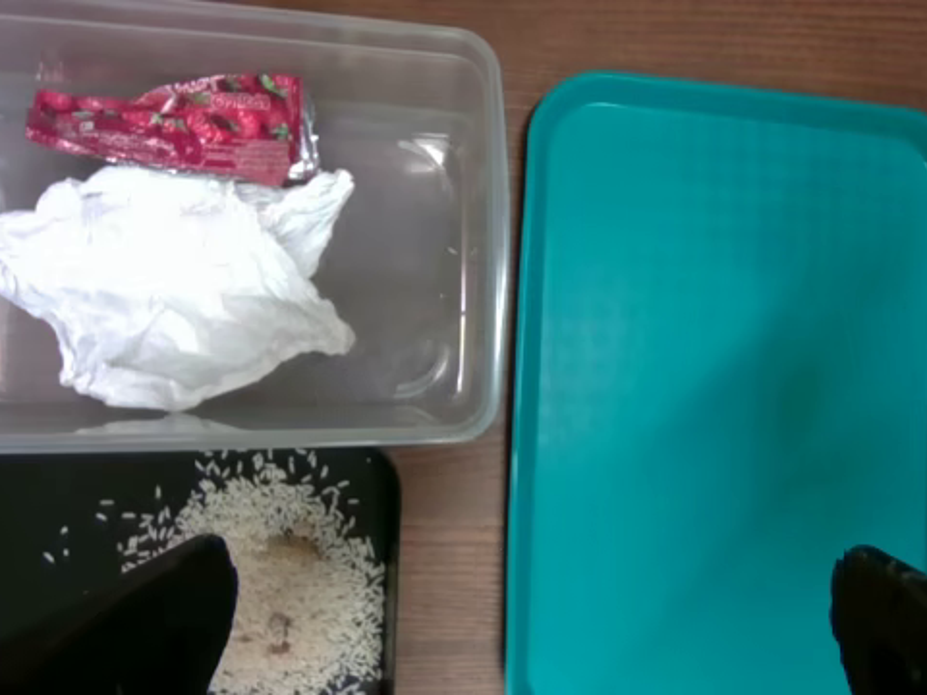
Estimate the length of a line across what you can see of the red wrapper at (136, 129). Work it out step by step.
Real size ≈ 13.3 cm
Edges: (26, 129), (308, 129)
Size in the image = 308 - 26 = 282 px
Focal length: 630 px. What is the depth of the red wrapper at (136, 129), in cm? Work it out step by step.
Distance = focal length * real size / size in the image = 630 * 13.3 / 282 = 29.7 cm
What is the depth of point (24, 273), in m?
0.315
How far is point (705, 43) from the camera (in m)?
0.414
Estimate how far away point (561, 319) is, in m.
0.390
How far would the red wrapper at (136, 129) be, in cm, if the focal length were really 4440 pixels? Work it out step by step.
Distance = focal length * real size / size in the image = 4440 * 13.3 / 282 = 209.4 cm
